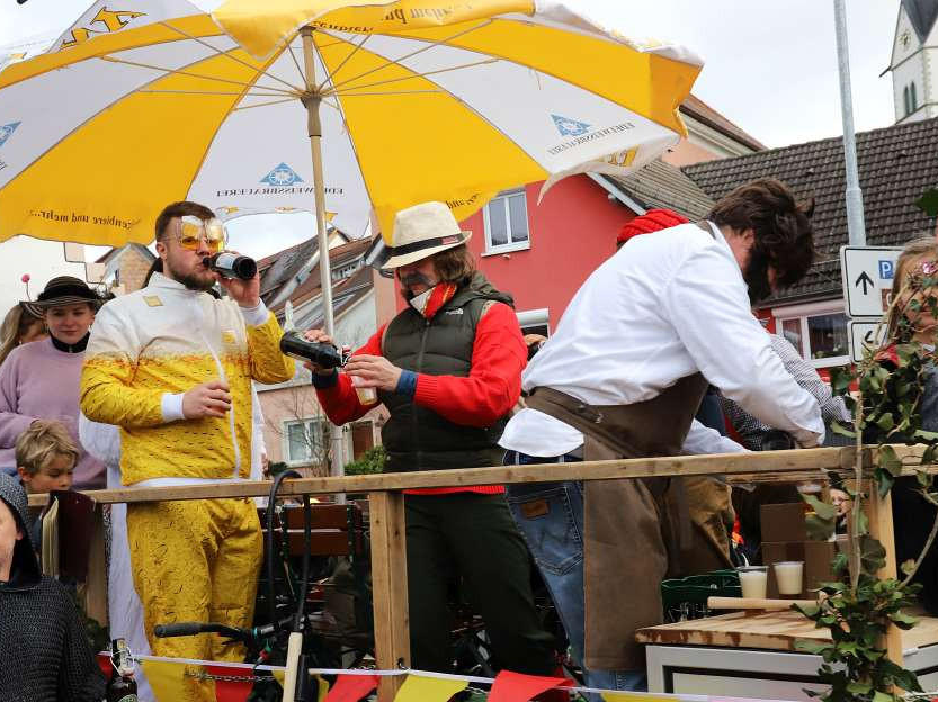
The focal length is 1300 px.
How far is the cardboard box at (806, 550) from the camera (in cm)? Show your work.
Endpoints: (798, 502), (797, 598)
True span ≈ 29.6 cm
Span in the image = sqrt((798 - 797)^2 + (598 - 502)^2) = 96 px
Depth = focal length * true span / span in the image = 1300 * 29.6 / 96 = 400.8 cm
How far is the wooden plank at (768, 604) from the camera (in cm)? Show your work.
Endpoints: (707, 602), (815, 605)
True span ≈ 29.2 cm
Span in the image = sqrt((815 - 707)^2 + (605 - 602)^2) = 108 px
Depth = focal length * true span / span in the image = 1300 * 29.2 / 108 = 351.5 cm
